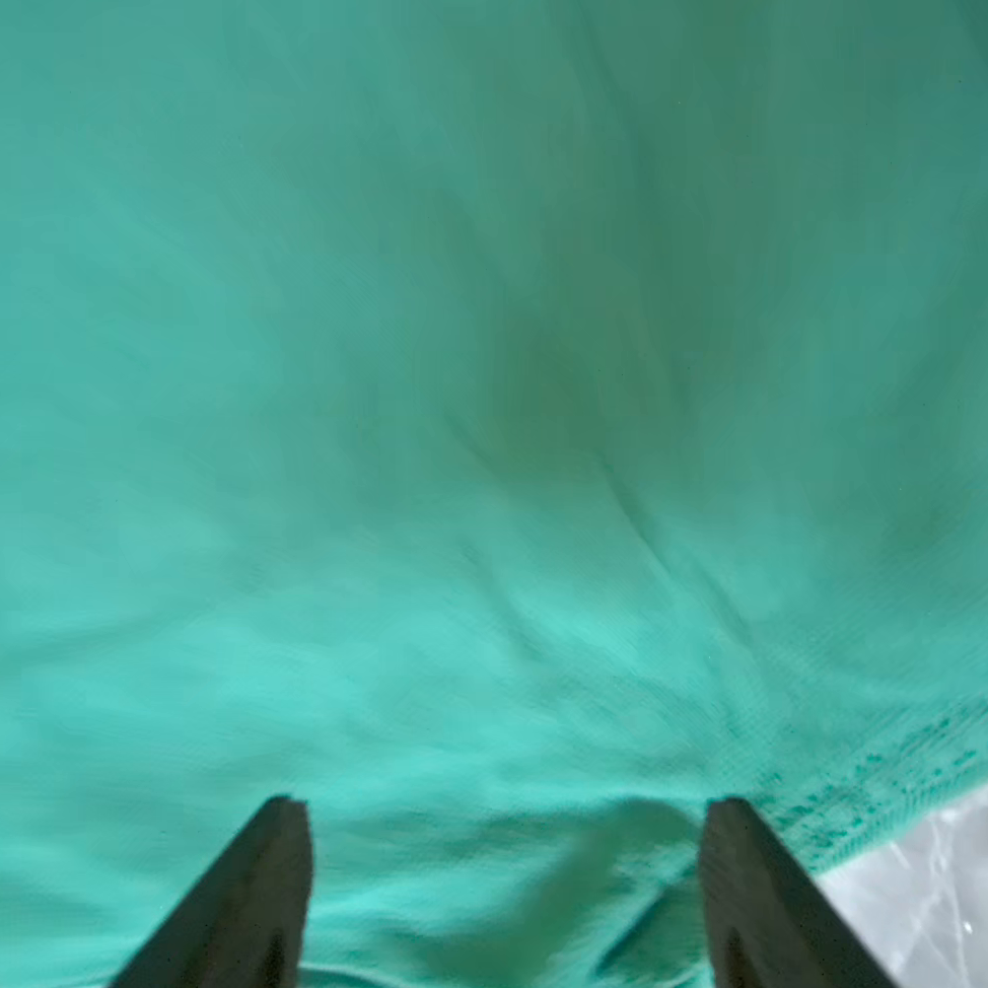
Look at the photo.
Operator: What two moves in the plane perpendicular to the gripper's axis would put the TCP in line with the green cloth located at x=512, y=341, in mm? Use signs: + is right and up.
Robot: 5, 42
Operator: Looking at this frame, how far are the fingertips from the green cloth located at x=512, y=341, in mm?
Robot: 85
